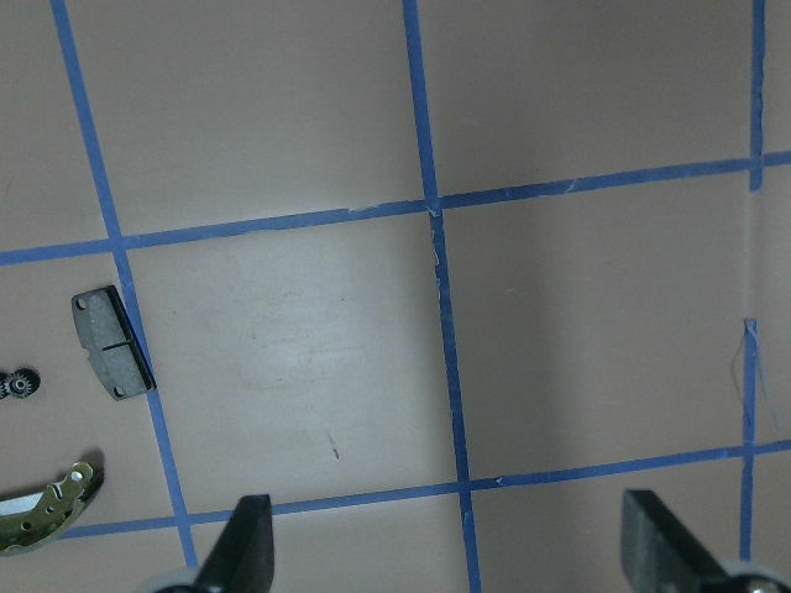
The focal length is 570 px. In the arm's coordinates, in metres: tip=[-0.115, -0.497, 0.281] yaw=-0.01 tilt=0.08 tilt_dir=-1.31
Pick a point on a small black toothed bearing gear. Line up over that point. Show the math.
Small black toothed bearing gear: pixel (22, 382)
Spot straight below the gripper: (408, 302)
Gap right in the picture ≈ -0.303 m
Gap up in the picture ≈ -0.055 m
Picture right, in the arm's axes = (cos(yaw), sin(yaw)) = (cos(-0.01), sin(-0.01)) = (1.000, -0.010)
Picture up, in the arm's axes = (-sin(yaw), cos(yaw)) = (0.010, 1.000)
Move = gap right × picture right + gap up × picture up = -0.303 × (1.000, -0.010) + (-0.055) × (0.010, 1.000) = (-0.304, -0.052) m
Goal = tip + move = (-0.115, -0.497) + (-0.304, -0.052) = (-0.419, -0.549) m
Distance to move = √((-0.304)² + (-0.052)²) = 0.308 m
Lined up already (within 0.02 m)? 0.308 ≥ 0.02, so no
